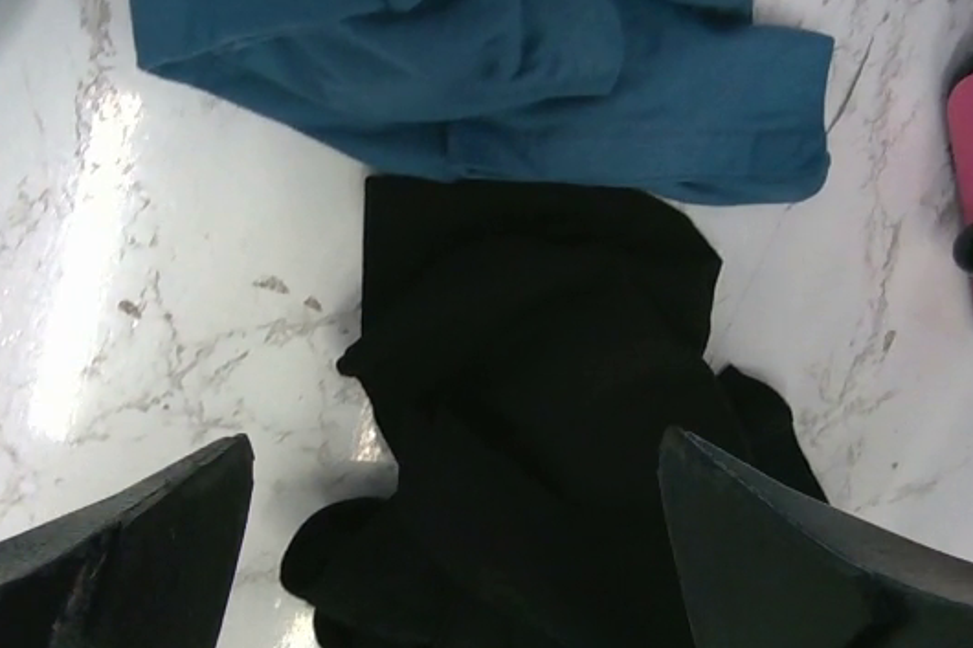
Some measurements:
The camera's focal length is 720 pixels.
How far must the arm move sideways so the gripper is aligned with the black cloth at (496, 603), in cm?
2 centimeters to the right to line up with the black cloth.

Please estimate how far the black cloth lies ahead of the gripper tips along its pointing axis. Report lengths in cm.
Approx. 4 centimeters.

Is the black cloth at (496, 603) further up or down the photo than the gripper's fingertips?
The black cloth at (496, 603) is further down in the photo.

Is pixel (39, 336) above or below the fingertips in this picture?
Pixel (39, 336) appears above the fingertips in the picture.

